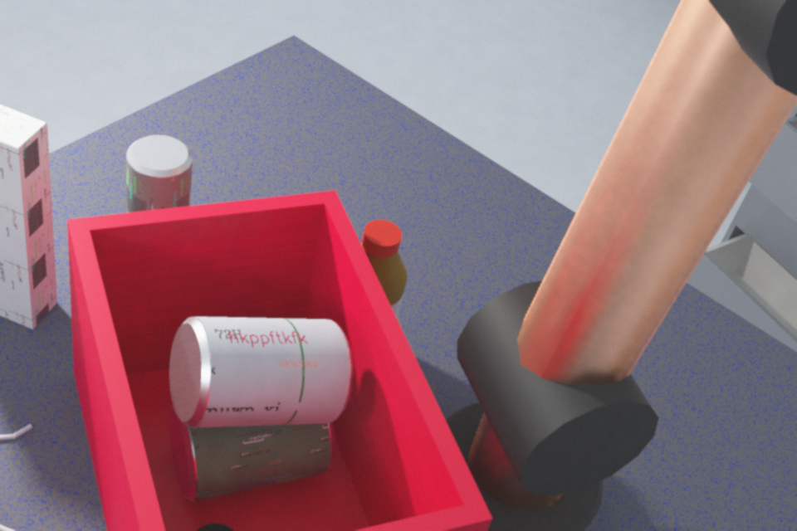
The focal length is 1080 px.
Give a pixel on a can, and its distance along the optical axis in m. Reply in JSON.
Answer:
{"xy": [259, 372], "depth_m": 0.714}

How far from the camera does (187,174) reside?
2.908 ft

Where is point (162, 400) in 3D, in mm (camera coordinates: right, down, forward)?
(-190, 108, 871)

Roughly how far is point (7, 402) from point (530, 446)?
413 millimetres

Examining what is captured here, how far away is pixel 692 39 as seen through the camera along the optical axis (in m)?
0.568

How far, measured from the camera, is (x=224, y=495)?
818 mm

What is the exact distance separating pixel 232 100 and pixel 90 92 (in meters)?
1.478

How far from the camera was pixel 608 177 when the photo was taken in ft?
2.104

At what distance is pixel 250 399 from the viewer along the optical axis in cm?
71.4

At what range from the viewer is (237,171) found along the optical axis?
1.091m

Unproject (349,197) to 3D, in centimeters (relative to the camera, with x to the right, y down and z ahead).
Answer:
(-5.0, -6.8, 109.3)

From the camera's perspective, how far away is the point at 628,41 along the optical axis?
3.142 meters

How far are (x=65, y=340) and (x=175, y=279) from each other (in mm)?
142

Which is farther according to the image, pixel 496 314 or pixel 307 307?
pixel 307 307

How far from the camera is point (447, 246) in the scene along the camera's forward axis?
1.067 metres

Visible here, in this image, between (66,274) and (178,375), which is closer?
(178,375)

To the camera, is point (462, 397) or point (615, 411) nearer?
point (615, 411)

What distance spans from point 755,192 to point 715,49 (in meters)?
1.561
